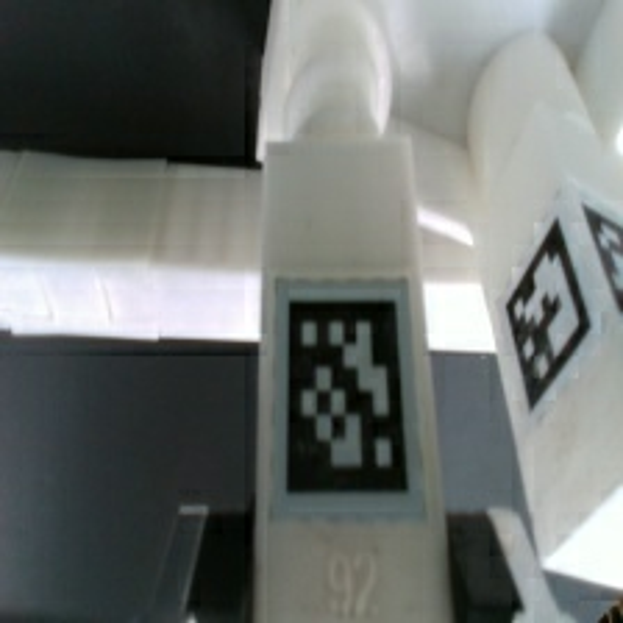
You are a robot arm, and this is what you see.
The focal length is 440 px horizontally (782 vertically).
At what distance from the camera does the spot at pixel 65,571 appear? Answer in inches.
Roughly 11.9 inches.
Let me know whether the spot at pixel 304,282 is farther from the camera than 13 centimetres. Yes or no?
No.
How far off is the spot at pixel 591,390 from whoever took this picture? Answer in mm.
Roughly 94 millimetres.
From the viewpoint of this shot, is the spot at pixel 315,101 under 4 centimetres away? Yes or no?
No.
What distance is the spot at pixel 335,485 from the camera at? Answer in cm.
Roughly 7.0 centimetres.
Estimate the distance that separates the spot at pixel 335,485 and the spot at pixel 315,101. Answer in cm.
Roughly 4.7 centimetres.
